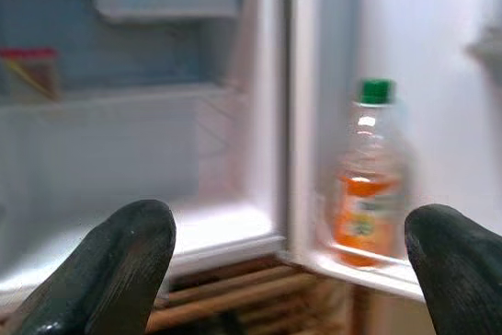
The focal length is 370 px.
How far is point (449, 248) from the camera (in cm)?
7.9
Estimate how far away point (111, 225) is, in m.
0.077
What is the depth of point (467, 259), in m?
0.072
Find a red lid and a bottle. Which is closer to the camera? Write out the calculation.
Red lid: at (9, 53), depth ≈ 45.5 cm
Bottle: at (370, 167), depth ≈ 37.4 cm
Comparison: 37.4 < 45.5
Closer to the camera: bottle
